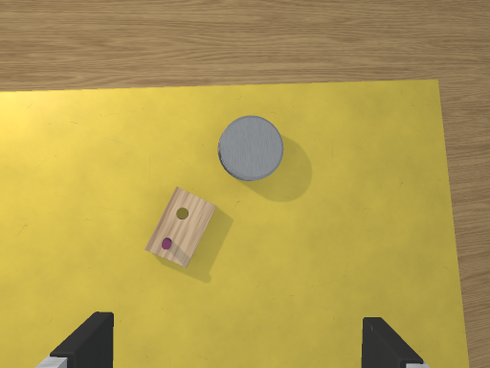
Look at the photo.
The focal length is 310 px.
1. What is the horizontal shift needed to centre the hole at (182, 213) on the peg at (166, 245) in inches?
approximately 1.6 in
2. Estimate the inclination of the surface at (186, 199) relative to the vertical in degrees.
approximately 90 degrees
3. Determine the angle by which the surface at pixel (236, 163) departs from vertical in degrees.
approximately 89 degrees
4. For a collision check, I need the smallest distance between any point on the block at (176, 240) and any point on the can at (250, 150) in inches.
approximately 1.8 in
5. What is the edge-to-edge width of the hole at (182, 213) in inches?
approximately 0.6 in
